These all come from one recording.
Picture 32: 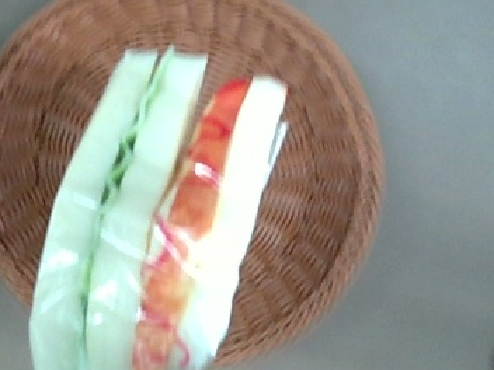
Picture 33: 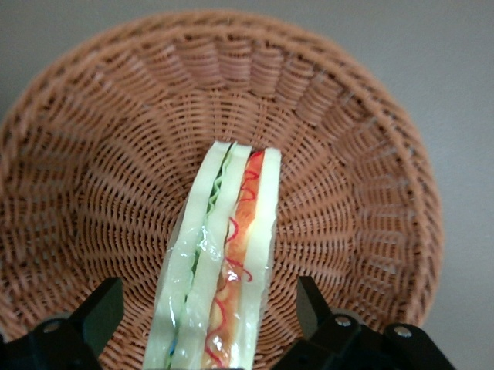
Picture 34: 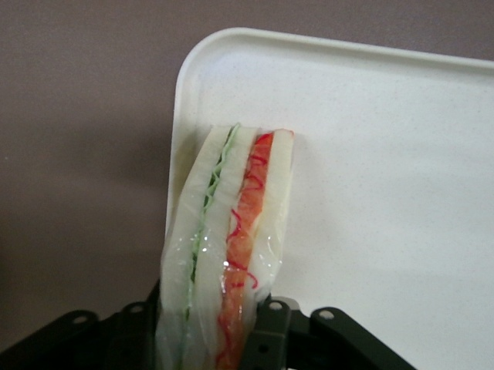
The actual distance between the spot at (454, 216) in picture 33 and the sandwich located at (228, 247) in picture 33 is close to 20.1 cm.
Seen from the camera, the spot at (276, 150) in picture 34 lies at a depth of 15.9 cm.
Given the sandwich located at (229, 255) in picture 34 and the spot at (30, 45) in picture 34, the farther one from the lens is the spot at (30, 45) in picture 34.
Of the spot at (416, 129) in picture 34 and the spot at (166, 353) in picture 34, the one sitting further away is the spot at (416, 129) in picture 34.
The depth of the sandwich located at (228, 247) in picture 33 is 15.1 cm.
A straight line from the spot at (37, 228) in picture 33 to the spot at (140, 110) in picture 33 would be 11.0 cm long.
